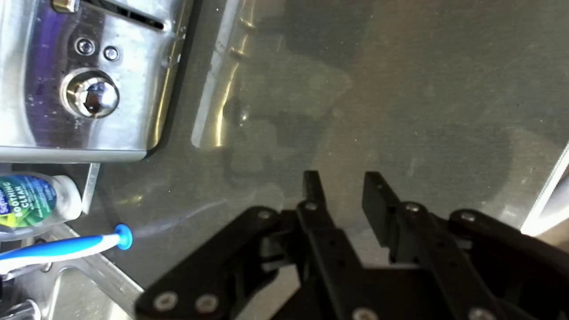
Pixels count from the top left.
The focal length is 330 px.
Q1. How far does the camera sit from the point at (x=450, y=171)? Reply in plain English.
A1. Looks like 0.229 m.

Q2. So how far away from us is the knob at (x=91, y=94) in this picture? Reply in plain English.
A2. The depth is 0.241 m.

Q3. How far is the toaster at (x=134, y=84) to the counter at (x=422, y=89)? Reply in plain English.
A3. About 0.233 m, straight-line.

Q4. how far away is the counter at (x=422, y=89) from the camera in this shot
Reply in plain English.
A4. Depth: 0.235 m.

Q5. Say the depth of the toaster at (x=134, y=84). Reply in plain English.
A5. 0.280 m, roughly.

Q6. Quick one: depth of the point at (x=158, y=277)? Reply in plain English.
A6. 0.373 m from the camera.

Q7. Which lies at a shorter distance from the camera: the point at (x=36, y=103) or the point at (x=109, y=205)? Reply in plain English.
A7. The point at (x=36, y=103).

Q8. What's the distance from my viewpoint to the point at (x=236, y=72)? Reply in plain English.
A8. I'd say 0.307 m.

